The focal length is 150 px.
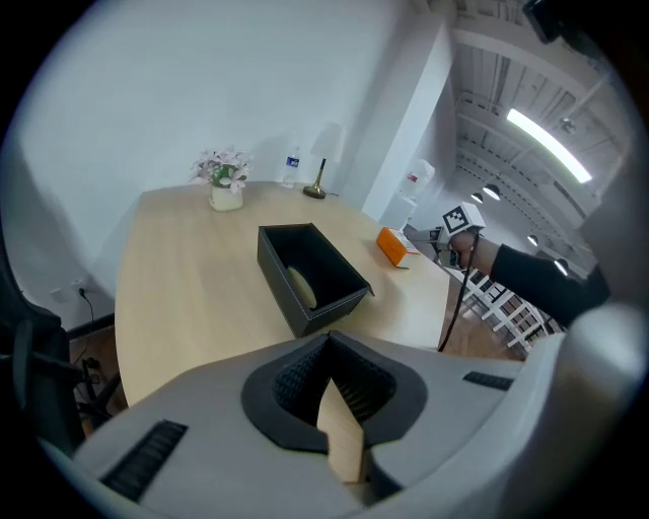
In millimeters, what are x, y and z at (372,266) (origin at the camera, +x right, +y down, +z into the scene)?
(146, 20, 464)

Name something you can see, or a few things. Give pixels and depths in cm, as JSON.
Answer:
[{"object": "container", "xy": [280, 280], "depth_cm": 23.4}]

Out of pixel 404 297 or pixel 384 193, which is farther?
pixel 384 193

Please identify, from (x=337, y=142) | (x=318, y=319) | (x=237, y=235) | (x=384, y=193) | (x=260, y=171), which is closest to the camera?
(x=318, y=319)

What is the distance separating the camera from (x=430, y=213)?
3.810 m

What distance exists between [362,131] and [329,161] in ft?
1.211

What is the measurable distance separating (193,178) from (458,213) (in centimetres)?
68.6

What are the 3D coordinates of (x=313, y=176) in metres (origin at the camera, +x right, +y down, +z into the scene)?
(-0.078, -0.546, 0.932)

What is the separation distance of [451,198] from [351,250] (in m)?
4.757

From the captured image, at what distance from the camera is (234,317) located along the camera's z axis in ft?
0.727

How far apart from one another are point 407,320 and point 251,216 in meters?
0.539

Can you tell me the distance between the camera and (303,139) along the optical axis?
2.313ft

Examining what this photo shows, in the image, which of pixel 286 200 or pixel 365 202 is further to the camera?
pixel 365 202

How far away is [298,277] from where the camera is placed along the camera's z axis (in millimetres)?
329

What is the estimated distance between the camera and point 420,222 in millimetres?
3879

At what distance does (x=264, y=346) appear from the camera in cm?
20.7

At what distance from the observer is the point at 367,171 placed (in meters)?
1.040

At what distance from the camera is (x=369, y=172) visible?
40.79 inches
